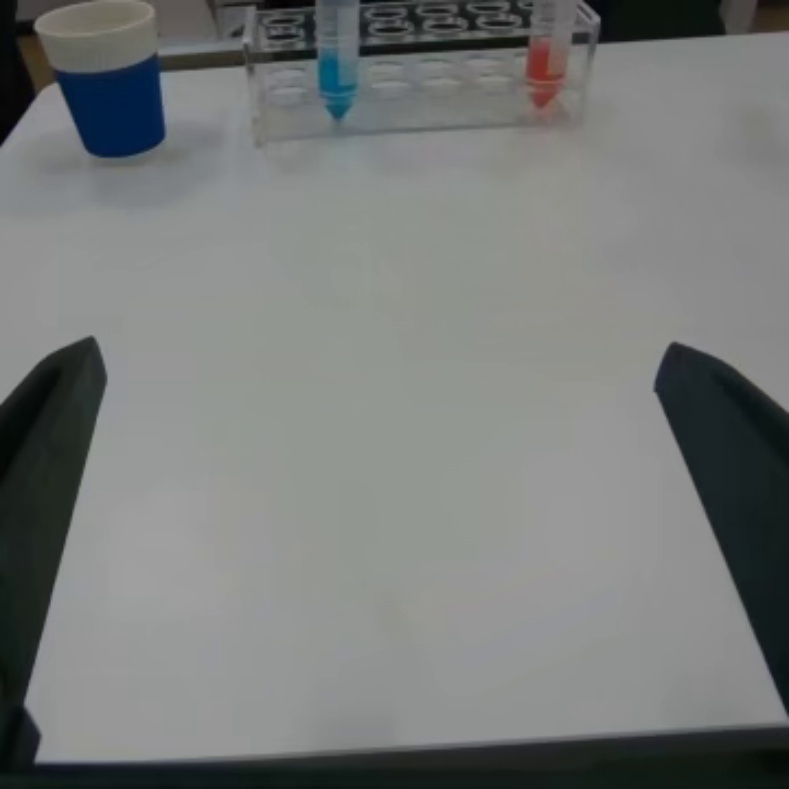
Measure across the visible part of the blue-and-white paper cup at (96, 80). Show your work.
Physical size ≈ 6.4 cm
Edges: (60, 84), (159, 75)
Size in the image = √((159 − 60)² + (84 − 75)²) = 99 px
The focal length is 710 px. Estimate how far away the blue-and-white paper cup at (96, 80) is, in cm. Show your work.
Distance from the camera = focal length × physical size ÷ size in the image = 710 × 6.4 ÷ 99 = 45.9 cm
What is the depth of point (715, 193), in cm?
43.2
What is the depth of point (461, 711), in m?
0.216
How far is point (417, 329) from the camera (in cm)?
35.3
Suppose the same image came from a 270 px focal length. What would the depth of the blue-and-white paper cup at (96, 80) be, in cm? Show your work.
Distance from the camera = focal length × physical size ÷ size in the image = 270 × 6.4 ÷ 99 = 17.5 cm
